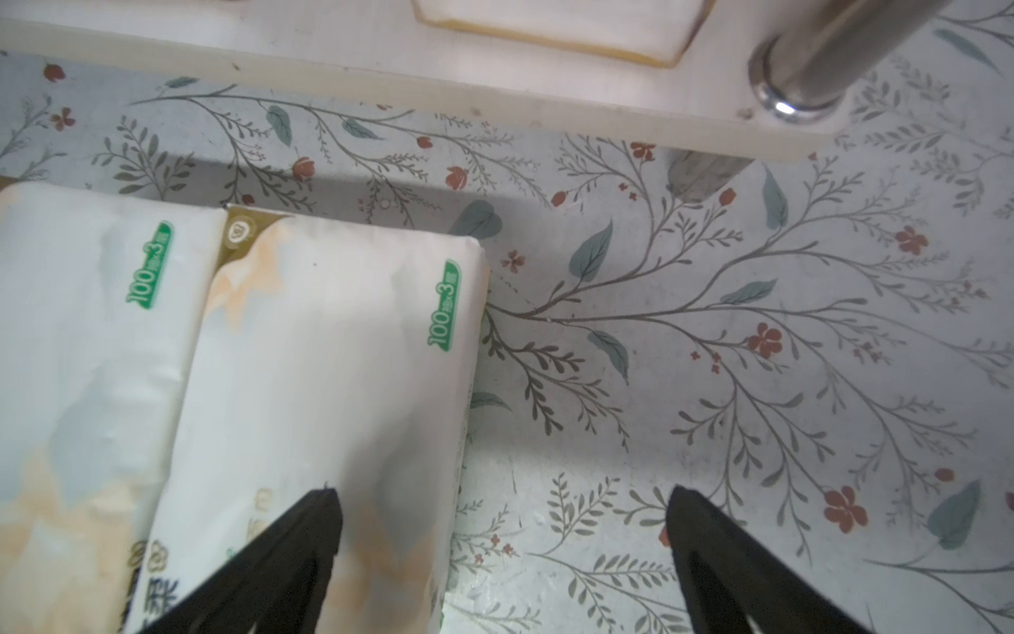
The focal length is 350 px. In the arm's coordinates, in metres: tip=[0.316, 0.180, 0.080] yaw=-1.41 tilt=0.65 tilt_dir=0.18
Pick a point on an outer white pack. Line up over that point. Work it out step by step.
Outer white pack: at (329, 390)
Spot straight below the gripper: (506, 458)
Error right in the image ≈ -0.055 m
Error up in the image ≈ 0.030 m
Image right, in the arm's axes = (cos(yaw), sin(yaw)) = (cos(-1.41), sin(-1.41)) = (0.160, -0.987)
Image up, in the arm's axes = (-sin(yaw), cos(yaw)) = (0.987, 0.160)
Move = error right * image right + error up * image up = -0.055 * (0.160, -0.987) + 0.030 * (0.987, 0.160) = (0.021, 0.059) m
Target = tip + move = (0.316, 0.180) + (0.021, 0.059) = (0.337, 0.239) m
Length of the move = sqrt(0.021^2 + 0.059^2) = 0.063 m
Lined up already (within 0.02 m)? 0.063 >= 0.02, so no
